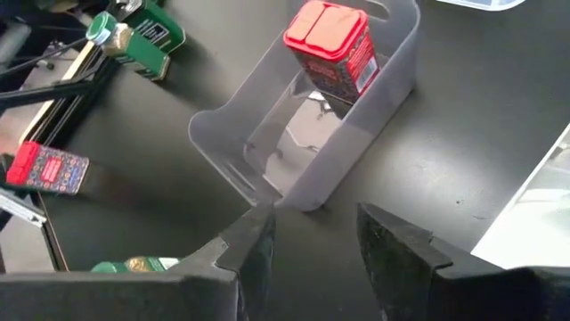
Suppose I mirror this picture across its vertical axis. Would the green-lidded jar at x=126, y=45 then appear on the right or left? right
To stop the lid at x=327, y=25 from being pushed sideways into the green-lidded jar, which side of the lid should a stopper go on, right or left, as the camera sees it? left
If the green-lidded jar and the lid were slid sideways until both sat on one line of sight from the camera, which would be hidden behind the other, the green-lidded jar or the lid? the green-lidded jar
